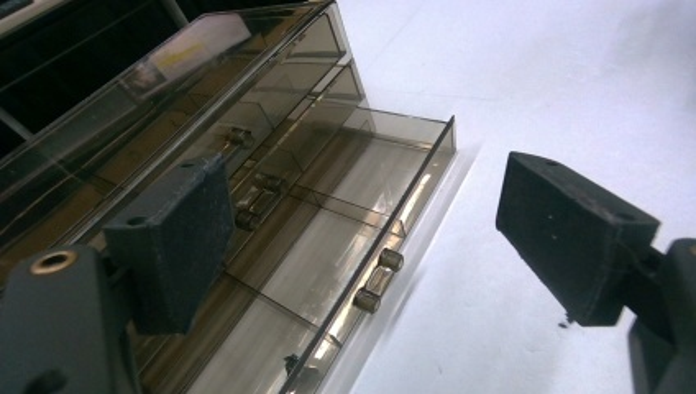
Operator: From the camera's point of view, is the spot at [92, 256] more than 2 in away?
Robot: Yes.
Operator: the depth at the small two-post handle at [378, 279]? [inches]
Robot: 7.0 in.
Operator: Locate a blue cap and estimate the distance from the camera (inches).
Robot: Not in view.
